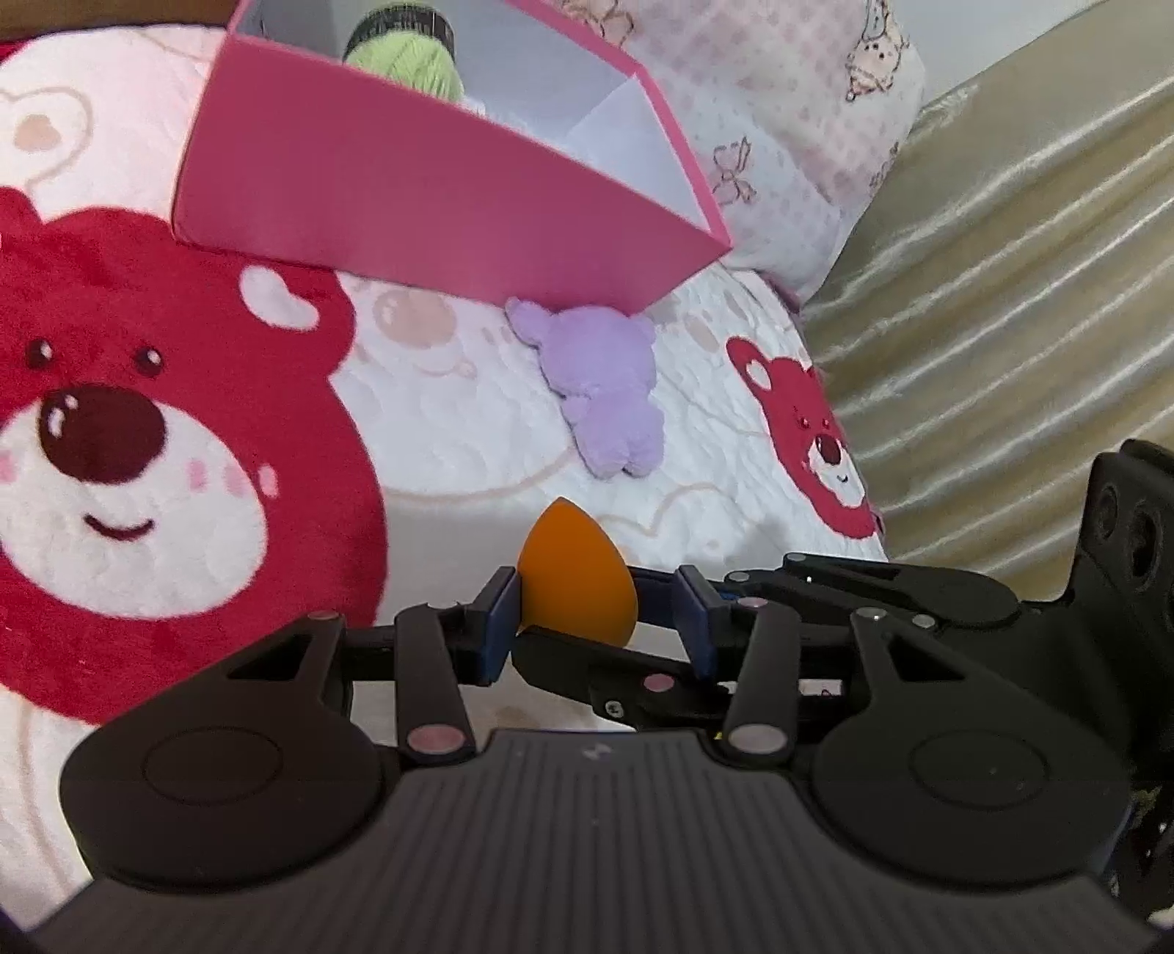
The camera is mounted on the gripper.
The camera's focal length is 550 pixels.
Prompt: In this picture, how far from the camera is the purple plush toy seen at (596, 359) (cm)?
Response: The range from the camera to the purple plush toy seen at (596, 359) is 29.9 cm.

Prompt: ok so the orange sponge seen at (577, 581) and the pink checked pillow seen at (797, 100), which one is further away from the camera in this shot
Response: Depth comparison of the orange sponge seen at (577, 581) and the pink checked pillow seen at (797, 100): the farther is the pink checked pillow.

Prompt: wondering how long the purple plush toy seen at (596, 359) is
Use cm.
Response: End to end, the purple plush toy seen at (596, 359) spans about 10.1 cm.

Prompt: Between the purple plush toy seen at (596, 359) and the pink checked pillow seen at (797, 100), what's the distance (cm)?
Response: The distance from the purple plush toy seen at (596, 359) to the pink checked pillow seen at (797, 100) is 38.1 cm.

